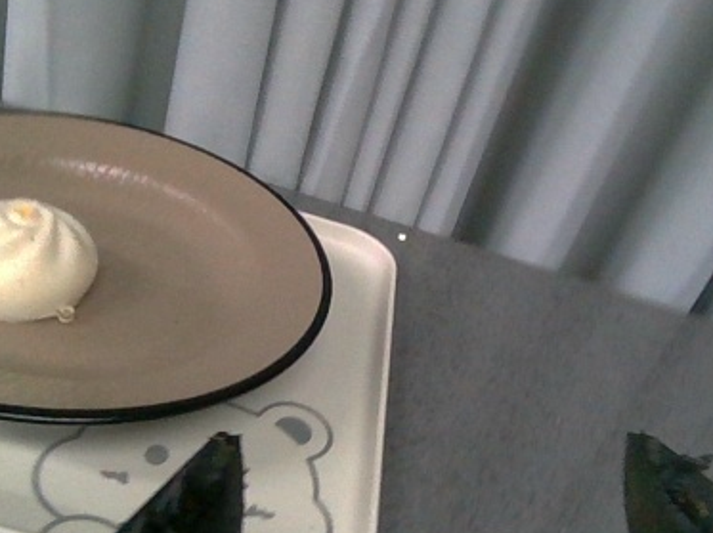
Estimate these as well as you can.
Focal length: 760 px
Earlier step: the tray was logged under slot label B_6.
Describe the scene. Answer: A pale pleated bun sits on a brownish plate with a dark rim, which rests on a cream tray printed with a cartoon animal. The tray is on a grey surface in front of light grey-blue curtains. Dark gripper tips show at the bottom of the view.
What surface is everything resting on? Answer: A plain dark grey surface
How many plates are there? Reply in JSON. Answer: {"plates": 1}
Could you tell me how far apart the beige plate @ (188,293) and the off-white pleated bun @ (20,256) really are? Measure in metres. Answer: ~0.089 metres
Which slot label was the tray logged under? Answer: The tray was logged under slot label B_6.
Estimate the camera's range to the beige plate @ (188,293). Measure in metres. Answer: ~0.368 metres
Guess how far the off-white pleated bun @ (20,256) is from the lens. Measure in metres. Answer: ~0.296 metres
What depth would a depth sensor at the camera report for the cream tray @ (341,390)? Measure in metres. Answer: ~0.364 metres
